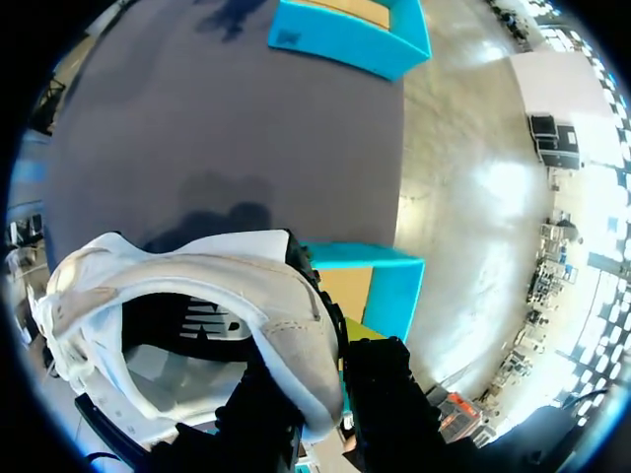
> How far are pixel (393, 311) and the shoebox located at (395, 286) from each other, in cm? Answer in a sentence.
I get 5.3 centimeters.
> How far are pixel (420, 214) and pixel (206, 203) from each other, in cm? Answer in a sentence.
I get 151.1 centimeters.
> How far are pixel (249, 134) and pixel (312, 97) from each other, in cm? Answer in a sentence.
I get 14.1 centimeters.
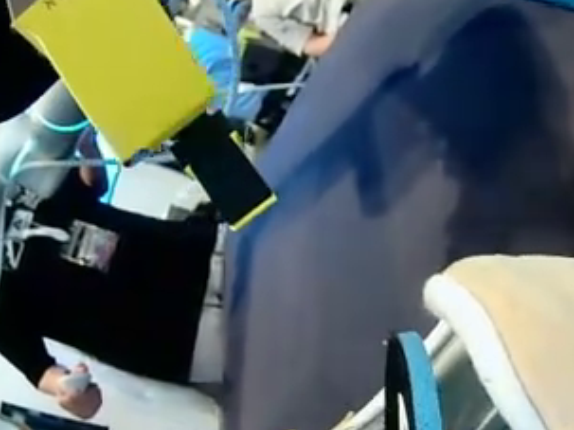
> How far are pixel (391, 317) and pixel (290, 69) from each other, in cm? Answer in a sentence.
I get 249.1 centimeters.
> How far are pixel (538, 315) and pixel (537, 122) from each other, in cm? Answer in a sentence.
I get 19.6 centimeters.
> How far are pixel (569, 277) and pixel (368, 349) from each other, in cm? Answer in a sentence.
I get 23.2 centimeters.
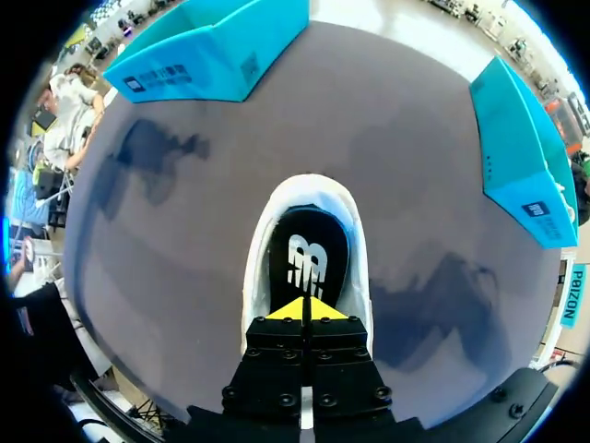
> How far are the black insole located at (309, 254) and pixel (248, 213) from each other, in cm? Answer in a sentence.
I get 11.4 centimeters.
> How far are pixel (187, 82) and pixel (153, 136) from each other, in cm? Answer in a sentence.
I get 11.8 centimeters.
> How far are pixel (224, 383) and pixel (194, 103) from each other, in cm? Answer in a sentence.
I get 44.8 centimeters.
